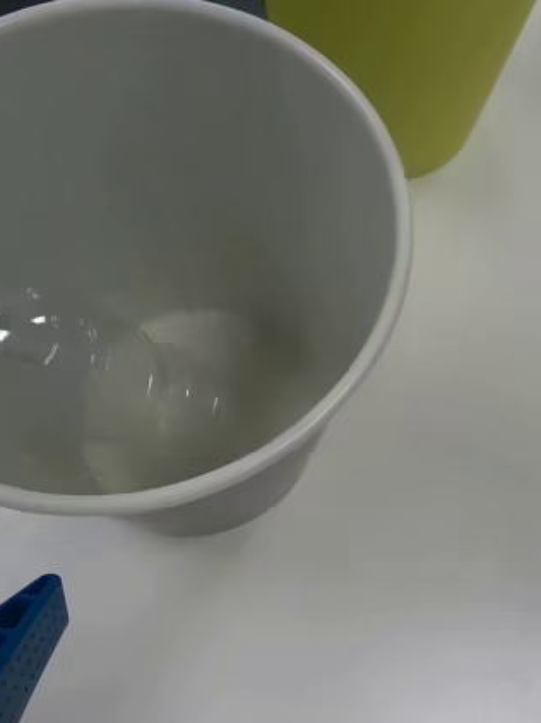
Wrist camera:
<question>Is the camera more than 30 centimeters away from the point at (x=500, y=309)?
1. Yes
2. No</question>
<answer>1. Yes</answer>
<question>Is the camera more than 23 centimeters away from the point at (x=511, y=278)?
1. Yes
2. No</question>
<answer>1. Yes</answer>
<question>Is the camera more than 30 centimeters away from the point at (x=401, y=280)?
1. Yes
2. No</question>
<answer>2. No</answer>
